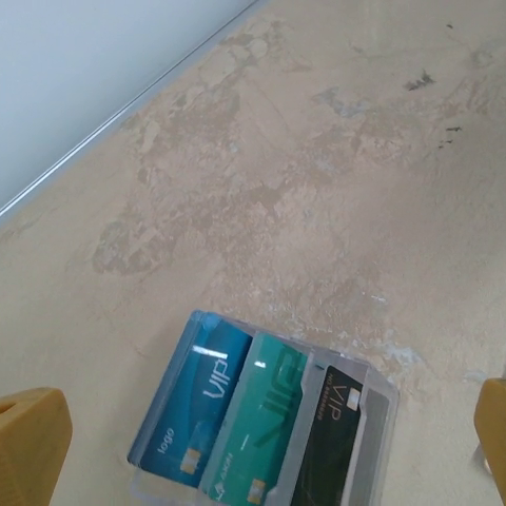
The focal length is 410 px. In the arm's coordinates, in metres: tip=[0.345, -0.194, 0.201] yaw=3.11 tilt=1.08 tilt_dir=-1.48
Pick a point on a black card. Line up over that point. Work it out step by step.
Black card: at (322, 480)
Spot straight below the gripper: (328, 473)
Gap right in the picture ≈ -0.004 m
Gap up in the picture ≈ -0.003 m
Picture right, in the arm's axes = (cos(yaw), sin(yaw)) = (cos(3.11), sin(3.11)) = (-1.000, 0.032)
Picture up, in the arm's axes = (-sin(yaw), cos(yaw)) = (-0.032, -1.000)
Move = gap right × picture right + gap up × picture up = -0.004 × (-1.000, 0.032) + (-0.003) × (-0.032, -1.000) = (0.004, 0.003) m
New position = tip + move = (0.345, -0.194) + (0.004, 0.003) = (0.349, -0.191) m
Distance to move = √(0.004² + 0.003²) = 0.005 m
Already lined up (within 0.02 m)? 0.005 < 0.02, so yes
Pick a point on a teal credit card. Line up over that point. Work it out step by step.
Teal credit card: at (249, 452)
Spot straight below the gripper: (328, 473)
Gap right in the picture ≈ -0.039 m
Gap up in the picture ≈ 0.010 m
Picture right, in the arm's axes = (cos(yaw), sin(yaw)) = (cos(3.11), sin(3.11)) = (-1.000, 0.032)
Picture up, in the arm's axes = (-sin(yaw), cos(yaw)) = (-0.032, -1.000)
Move = gap right × picture right + gap up × picture up = -0.039 × (-1.000, 0.032) + 0.010 × (-0.032, -1.000) = (0.039, -0.011) m
New position = tip + move = (0.345, -0.194) + (0.039, -0.011) = (0.384, -0.205) m
Distance to move = √(0.039² + (-0.011)²) = 0.041 m
Already lined up (within 0.02 m)? 0.041 ≥ 0.02, so no
